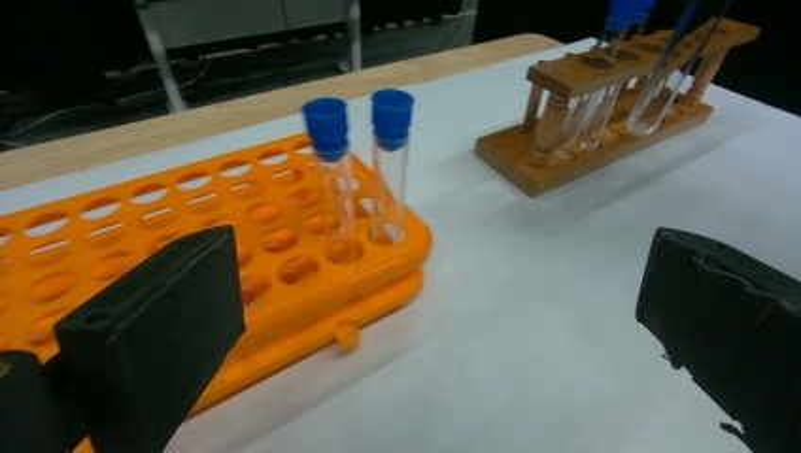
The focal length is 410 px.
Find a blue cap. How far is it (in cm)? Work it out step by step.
Location: (325, 108)
Edges: (322, 98), (331, 162)
Size in the image = √((331 − 322)² + (162 − 98)²) = 65 px
Actual size ≈ 2.3 cm
Depth = focal length × actual size ÷ size in the image = 410 × 2.3 ÷ 65 = 14.5 cm
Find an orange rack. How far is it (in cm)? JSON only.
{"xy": [76, 240], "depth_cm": 18.7}
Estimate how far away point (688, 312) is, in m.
0.073
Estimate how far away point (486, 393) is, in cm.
19.2
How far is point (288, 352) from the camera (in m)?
0.181
